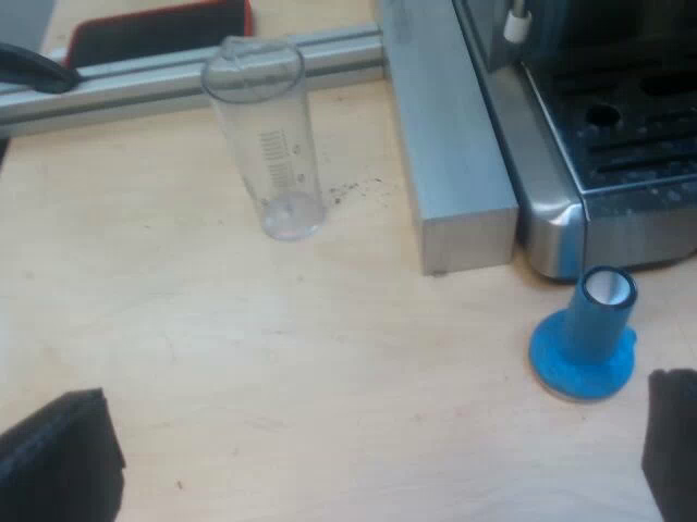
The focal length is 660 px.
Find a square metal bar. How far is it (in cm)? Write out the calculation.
Location: (453, 152)
Edge pixels: (400, 139), (490, 123)
Span in pixels = sqrt((490 - 400)**2 + (139 - 123)**2) = 91 px
Physical span ~ 5.1 cm
Distance from the camera = focal length * physical span / span in pixels = 660 * 5.1 / 91 = 37.0 cm
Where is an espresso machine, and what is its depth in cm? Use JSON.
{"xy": [610, 141], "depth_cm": 35.0}
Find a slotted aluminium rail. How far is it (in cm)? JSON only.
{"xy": [162, 78], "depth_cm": 46.7}
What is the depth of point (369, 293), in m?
0.376
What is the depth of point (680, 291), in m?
0.359
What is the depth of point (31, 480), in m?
0.090
